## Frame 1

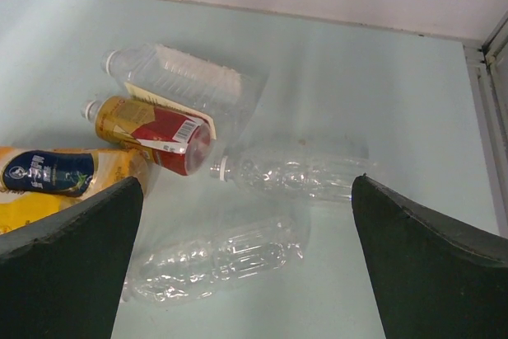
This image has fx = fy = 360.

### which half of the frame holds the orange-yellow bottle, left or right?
left

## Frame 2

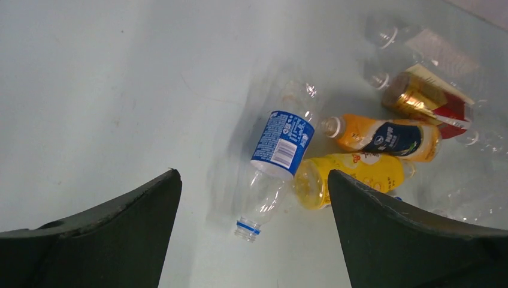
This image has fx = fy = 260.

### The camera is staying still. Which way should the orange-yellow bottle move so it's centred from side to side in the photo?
left

